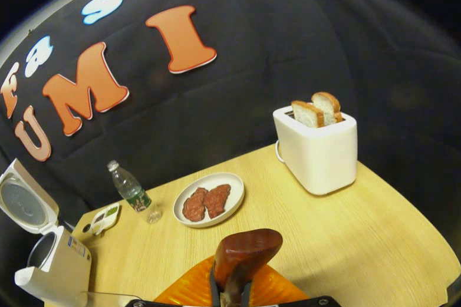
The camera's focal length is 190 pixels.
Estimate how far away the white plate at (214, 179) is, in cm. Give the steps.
True size ≈ 20.0 cm
Edges: (175, 217), (243, 183)
Apparent size = √((243 − 175)² + (217 − 183)²) = 76 px
Distance from the camera = focal length × true size ÷ apparent size = 190 × 20.0 ÷ 76 = 50.0 cm
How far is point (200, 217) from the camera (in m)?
0.43
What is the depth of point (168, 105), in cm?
56.7
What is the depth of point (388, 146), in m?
0.51
